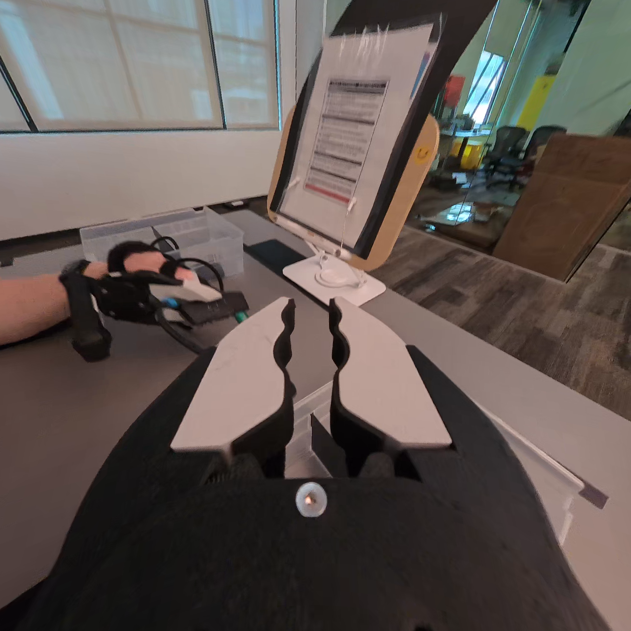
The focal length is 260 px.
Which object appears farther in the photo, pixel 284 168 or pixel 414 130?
pixel 284 168

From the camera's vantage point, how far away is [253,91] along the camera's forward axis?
112.86 inches

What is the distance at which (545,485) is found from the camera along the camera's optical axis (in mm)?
249

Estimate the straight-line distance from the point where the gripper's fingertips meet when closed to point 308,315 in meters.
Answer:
0.404

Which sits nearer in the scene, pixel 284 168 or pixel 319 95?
pixel 319 95

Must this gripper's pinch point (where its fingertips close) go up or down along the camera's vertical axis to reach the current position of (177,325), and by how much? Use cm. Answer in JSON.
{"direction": "down", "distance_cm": 2.6}

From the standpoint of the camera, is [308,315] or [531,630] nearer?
[531,630]

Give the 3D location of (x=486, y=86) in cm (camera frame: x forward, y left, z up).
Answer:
(489.1, -316.6, 422.2)

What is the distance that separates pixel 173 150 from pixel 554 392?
10.756ft

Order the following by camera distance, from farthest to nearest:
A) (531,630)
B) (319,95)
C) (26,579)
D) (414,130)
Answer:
(319,95) > (414,130) > (26,579) > (531,630)

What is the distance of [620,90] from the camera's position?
4070 millimetres

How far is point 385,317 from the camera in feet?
1.817

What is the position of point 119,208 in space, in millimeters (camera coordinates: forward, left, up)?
(2506, 1859, 1009)

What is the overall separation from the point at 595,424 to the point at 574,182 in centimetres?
233.6

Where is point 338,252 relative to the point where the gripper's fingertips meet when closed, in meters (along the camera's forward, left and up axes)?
(0.322, -0.041, 0.104)

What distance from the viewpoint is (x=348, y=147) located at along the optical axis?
0.445 m

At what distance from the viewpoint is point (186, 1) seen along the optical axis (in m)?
2.208

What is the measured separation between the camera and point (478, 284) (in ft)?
6.817

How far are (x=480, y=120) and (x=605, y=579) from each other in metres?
6.772

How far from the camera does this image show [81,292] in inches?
12.92

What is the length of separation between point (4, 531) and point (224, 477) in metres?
0.394

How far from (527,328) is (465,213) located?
1794mm

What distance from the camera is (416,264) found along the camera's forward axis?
2.290 metres

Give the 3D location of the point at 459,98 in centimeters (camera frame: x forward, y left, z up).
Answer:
(427.9, -232.9, 350.3)

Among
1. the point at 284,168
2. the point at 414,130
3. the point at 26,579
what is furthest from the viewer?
the point at 284,168

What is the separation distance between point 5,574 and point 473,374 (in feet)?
1.985

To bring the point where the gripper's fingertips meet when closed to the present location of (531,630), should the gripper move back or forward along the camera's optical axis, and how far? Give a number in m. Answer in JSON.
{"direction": "back", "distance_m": 0.108}
